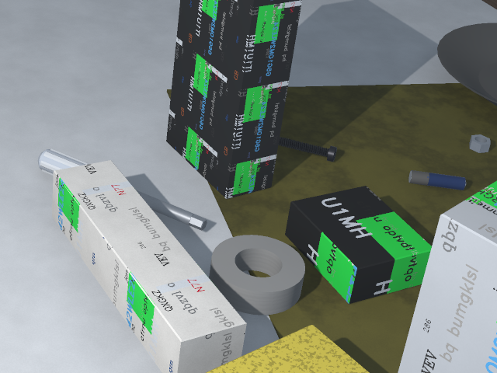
Looking at the bolt @ (309, 148) and the box @ (358, 243), what sits nearer the lens is the box.
The box @ (358, 243) lies at a distance from the bolt @ (309, 148) of about 16.3 centimetres.
The distance from the camera to the point at (352, 22) is 113.0 centimetres.
Measured from the camera, the point at (439, 26) is 115.1 centimetres away.
The Euclidean distance from the point at (475, 210) to the point at (382, 120) measures 44.2 centimetres.
Along the camera's viewing axis, the point at (477, 12) is 119.8 centimetres out.
